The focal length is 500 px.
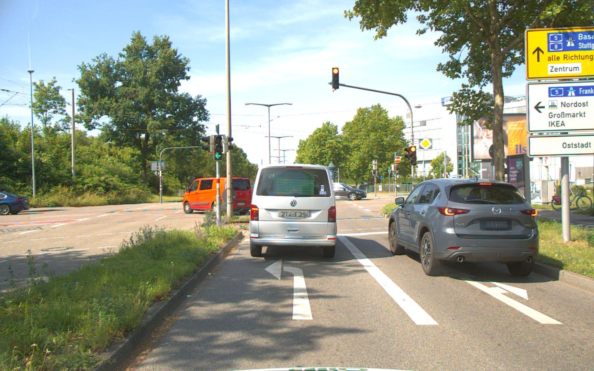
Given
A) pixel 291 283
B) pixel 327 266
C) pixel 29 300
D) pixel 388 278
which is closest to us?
pixel 29 300

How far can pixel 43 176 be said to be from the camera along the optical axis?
137 feet

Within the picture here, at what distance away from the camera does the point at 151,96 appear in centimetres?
6459

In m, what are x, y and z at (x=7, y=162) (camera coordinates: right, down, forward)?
(-23.66, -1.54, 40.10)

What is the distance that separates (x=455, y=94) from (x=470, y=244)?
9.28 metres

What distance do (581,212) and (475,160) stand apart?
997 centimetres

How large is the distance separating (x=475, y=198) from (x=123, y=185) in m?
47.1

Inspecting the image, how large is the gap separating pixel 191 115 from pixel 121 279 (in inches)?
2639

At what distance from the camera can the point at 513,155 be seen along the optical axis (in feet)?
60.1

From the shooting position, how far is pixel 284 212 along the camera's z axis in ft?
32.3

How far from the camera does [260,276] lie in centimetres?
839

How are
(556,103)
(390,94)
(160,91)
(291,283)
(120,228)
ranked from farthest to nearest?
(160,91), (390,94), (120,228), (556,103), (291,283)

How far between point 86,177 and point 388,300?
45.0 meters

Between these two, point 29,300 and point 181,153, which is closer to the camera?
point 29,300

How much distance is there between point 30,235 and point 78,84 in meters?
52.3

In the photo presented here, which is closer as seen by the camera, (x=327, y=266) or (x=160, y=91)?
(x=327, y=266)

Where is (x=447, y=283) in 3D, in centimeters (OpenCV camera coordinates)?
(234, 156, 804)

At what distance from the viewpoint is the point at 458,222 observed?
8133mm

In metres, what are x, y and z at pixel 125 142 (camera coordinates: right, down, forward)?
(-25.58, -5.44, 72.36)

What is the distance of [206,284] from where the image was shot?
25.0 feet

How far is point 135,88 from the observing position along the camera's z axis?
65449 millimetres

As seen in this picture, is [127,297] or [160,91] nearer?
[127,297]

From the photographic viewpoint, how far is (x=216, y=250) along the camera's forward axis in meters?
10.1
